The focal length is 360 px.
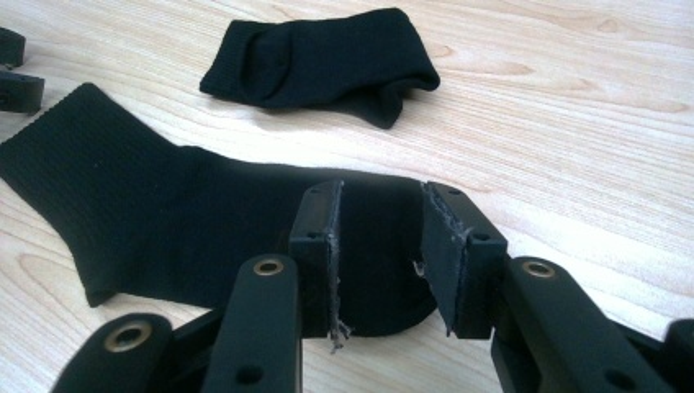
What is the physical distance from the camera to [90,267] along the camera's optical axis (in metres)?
0.171

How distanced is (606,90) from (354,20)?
160 mm

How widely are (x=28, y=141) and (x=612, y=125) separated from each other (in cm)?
34.1

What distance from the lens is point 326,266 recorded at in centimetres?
7.6

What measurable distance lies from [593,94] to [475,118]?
0.073 meters

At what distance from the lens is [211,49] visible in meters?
0.250

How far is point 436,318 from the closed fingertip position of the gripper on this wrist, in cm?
6.4

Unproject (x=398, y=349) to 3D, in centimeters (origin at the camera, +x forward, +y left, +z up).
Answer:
(14.8, -2.2, -6.4)

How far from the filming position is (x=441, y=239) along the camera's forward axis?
0.089 metres

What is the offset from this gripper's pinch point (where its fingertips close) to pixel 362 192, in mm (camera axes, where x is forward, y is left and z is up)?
(63, 1, 8)

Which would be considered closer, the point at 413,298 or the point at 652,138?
the point at 413,298

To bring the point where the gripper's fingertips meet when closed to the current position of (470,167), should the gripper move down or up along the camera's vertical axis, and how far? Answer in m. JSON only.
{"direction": "up", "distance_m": 0.022}

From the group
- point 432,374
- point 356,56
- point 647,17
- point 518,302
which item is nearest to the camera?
point 518,302

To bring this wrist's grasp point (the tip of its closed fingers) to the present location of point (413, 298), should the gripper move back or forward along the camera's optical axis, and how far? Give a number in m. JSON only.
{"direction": "forward", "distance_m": 0.035}

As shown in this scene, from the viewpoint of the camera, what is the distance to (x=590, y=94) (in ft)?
0.683

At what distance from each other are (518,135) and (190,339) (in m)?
0.193

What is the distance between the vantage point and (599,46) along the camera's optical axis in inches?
8.92

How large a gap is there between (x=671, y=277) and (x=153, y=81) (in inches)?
12.14

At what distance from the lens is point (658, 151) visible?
187mm

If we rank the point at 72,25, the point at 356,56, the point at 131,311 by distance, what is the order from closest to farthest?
the point at 131,311
the point at 356,56
the point at 72,25

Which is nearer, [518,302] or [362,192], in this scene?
[518,302]

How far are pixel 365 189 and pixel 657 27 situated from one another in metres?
0.228

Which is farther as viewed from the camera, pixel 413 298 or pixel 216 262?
pixel 216 262

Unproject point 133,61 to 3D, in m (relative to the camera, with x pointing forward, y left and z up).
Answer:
(0.251, 0.151, 0.096)

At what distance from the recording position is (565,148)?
191mm

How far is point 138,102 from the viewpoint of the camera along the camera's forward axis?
9.08 inches

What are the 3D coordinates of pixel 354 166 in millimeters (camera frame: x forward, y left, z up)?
(195, -4, 16)
